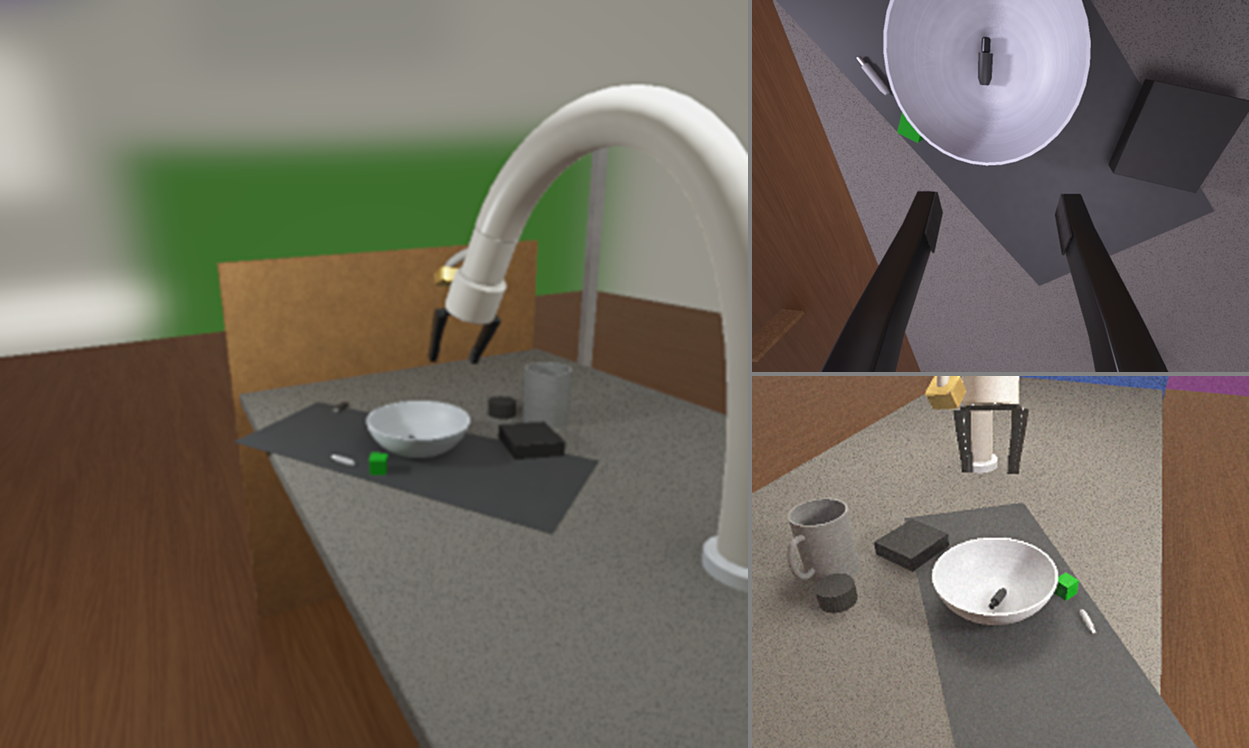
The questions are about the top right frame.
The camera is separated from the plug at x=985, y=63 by 9.9 in.
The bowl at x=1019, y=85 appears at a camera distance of 10.6 in.
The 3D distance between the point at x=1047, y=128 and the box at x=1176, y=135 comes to 5.0 in.
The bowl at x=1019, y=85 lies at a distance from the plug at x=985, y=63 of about 1.7 in.
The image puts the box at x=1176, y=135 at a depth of 9.5 in.
